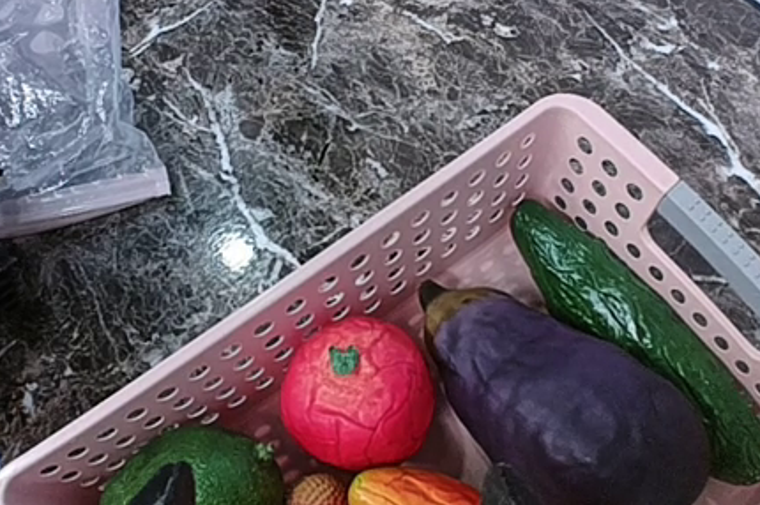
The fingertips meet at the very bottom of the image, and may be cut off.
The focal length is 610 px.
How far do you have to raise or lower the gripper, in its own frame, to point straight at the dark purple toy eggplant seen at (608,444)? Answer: down: 71 millimeters
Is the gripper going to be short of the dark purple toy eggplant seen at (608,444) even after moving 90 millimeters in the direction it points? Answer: no
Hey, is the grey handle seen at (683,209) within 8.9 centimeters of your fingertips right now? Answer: no
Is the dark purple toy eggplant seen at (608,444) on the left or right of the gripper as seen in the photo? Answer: right
